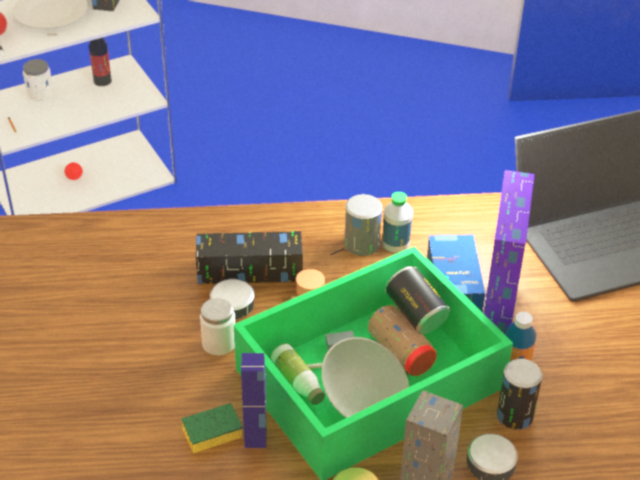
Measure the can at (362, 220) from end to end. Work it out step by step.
Actual size ≈ 12.4 cm
Endpoints: (361, 255), (364, 195)
Size in pixels = √((364 - 361)² + (255 - 195)²) = 60 px
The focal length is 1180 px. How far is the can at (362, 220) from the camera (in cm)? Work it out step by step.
Depth = focal length · actual size / size in pixels = 1180 · 12.4 / 60 = 243.9 cm
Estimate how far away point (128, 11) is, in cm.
360.1
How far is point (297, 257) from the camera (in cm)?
234.0
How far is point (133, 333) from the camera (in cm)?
227.4
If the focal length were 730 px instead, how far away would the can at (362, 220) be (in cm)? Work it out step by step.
Depth = focal length · actual size / size in pixels = 730 · 12.4 / 60 = 150.9 cm
